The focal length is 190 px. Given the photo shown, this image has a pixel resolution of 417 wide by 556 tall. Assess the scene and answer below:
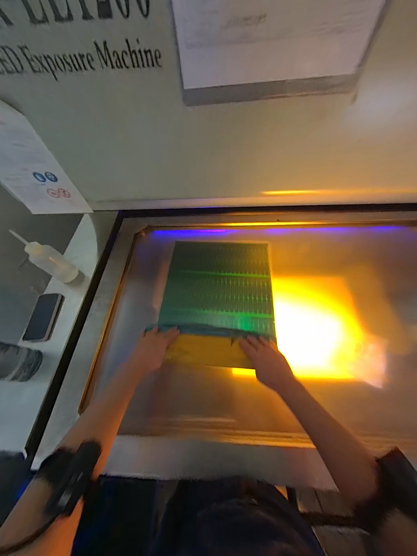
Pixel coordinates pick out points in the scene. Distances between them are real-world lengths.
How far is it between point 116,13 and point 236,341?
2.229ft

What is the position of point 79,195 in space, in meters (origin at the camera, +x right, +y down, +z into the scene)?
(-0.385, -0.245, 0.567)

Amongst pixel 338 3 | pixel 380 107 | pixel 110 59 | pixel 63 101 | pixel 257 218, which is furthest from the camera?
pixel 257 218

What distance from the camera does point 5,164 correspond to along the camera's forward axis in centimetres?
49.0

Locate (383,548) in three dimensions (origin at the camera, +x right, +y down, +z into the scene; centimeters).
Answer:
(22.6, 35.0, 24.6)

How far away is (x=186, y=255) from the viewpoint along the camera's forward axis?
0.769 metres

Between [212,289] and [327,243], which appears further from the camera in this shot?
[327,243]

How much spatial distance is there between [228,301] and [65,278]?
0.583 meters

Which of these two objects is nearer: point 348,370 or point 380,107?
point 380,107

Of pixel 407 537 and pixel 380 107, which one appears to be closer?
pixel 407 537

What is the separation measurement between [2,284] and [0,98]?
980mm

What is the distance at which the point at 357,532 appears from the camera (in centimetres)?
27.1

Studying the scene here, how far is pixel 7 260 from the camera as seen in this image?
0.985 m

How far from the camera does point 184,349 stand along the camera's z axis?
21.28 inches

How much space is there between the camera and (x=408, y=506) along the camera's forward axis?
240 millimetres

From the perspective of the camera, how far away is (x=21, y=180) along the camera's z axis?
518 millimetres

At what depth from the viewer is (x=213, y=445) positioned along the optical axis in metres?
0.460

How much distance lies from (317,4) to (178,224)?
795mm

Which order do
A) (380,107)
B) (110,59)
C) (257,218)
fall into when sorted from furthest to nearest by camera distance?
(257,218) → (380,107) → (110,59)

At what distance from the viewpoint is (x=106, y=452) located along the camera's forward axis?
34.2cm

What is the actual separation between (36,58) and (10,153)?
0.790 ft

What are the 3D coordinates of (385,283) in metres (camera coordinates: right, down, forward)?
(0.842, 0.025, 0.907)

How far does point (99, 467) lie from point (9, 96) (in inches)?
28.14
